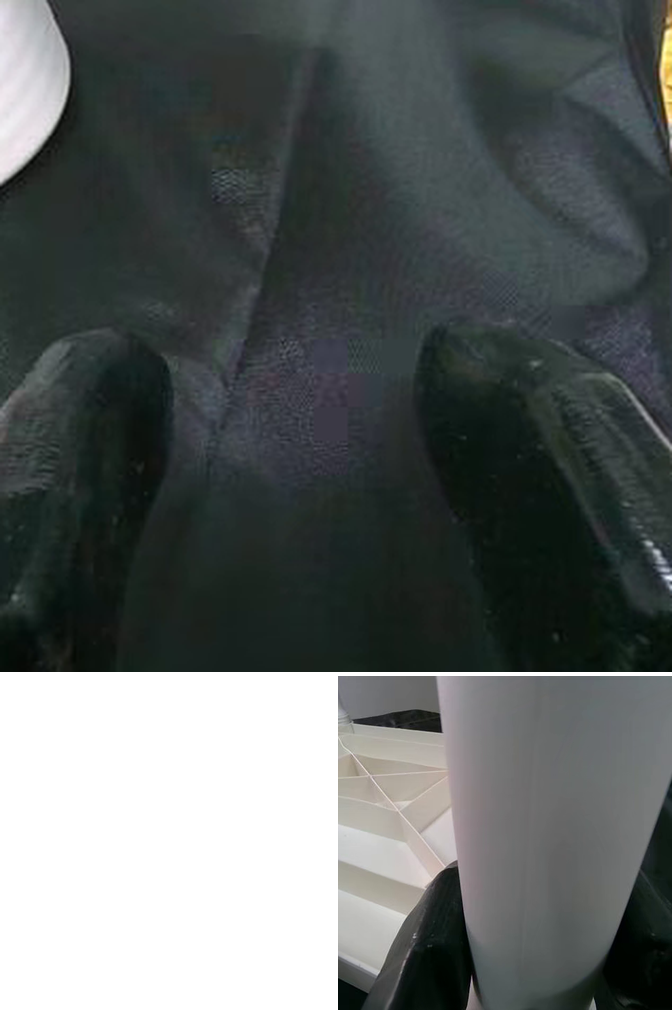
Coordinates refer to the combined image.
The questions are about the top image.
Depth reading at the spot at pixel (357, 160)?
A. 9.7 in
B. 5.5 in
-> B
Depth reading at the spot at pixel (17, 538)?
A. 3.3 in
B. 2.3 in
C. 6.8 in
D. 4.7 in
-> B
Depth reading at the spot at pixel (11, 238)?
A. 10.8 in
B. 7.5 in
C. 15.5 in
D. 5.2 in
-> D
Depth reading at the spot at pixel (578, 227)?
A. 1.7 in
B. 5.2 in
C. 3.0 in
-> B
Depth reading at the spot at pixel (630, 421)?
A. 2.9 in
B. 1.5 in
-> A
